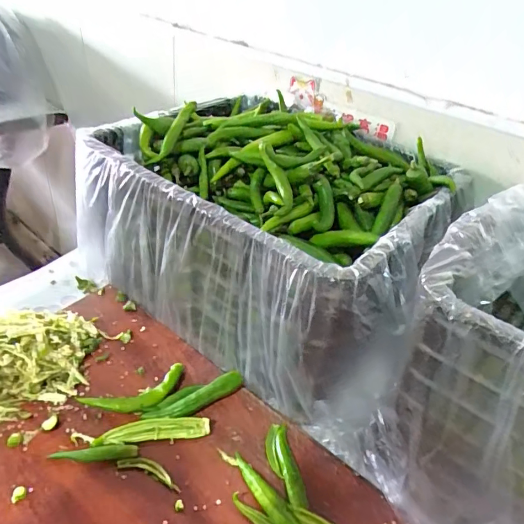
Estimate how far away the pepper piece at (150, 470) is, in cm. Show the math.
Edge pixels: (116, 463), (179, 488)
Physical span ≈ 7.9 cm
Apparent span = √((179 - 116)² + (488 - 463)²) = 68 px
Focal length ≈ 430 px
Depth = focal length × physical span / apparent span = 430 × 7.9 / 68 = 50.0 cm
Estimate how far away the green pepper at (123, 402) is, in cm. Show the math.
Edge pixels: (77, 401), (183, 365)
Physical span ≈ 14.6 cm
Apparent span = √((183 - 77)² + (401 - 365)²) = 112 px
Depth = focal length × physical span / apparent span = 430 × 14.6 / 112 = 56.1 cm
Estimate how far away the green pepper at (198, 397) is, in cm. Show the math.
Edge pixels: (142, 418), (238, 372)
Physical span ≈ 13.9 cm
Apparent span = √((238 - 142)² + (418 - 372)²) = 106 px
Depth = focal length × physical span / apparent span = 430 × 13.9 / 106 = 56.4 cm
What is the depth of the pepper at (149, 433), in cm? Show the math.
Edge pixels: (88, 438), (210, 430)
Physical span ≈ 15.1 cm
Apparent span = √((210 - 88)² + (438 - 430)²) = 122 px
Depth = focal length × physical span / apparent span = 430 × 15.1 / 122 = 53.2 cm
